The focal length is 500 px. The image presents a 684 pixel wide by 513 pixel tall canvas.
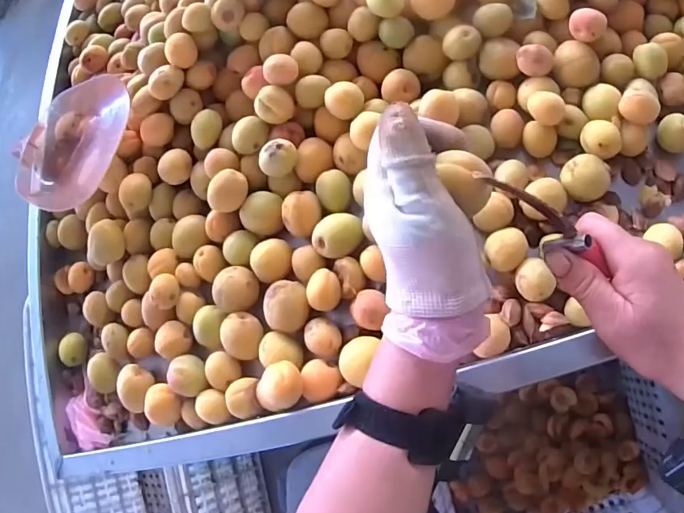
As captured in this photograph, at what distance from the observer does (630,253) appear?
25.0cm

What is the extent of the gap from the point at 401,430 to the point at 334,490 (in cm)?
5.4

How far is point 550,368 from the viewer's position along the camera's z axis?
33.6cm

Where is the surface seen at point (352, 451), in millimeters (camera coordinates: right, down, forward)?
(2, 114, 280)

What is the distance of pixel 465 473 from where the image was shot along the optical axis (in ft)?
2.48

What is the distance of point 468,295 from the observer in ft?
0.87

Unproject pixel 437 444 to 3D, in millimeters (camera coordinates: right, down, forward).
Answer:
(55, 117, 292)

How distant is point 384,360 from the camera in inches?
11.41

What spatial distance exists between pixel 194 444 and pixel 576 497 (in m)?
0.57

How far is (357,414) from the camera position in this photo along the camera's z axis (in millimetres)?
291

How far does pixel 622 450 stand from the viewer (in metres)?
0.62

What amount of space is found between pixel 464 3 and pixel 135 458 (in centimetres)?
55.6

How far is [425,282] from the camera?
0.27m

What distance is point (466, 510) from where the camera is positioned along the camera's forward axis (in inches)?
28.72

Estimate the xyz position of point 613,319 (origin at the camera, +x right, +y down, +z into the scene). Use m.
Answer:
(0.152, 0.036, 0.251)
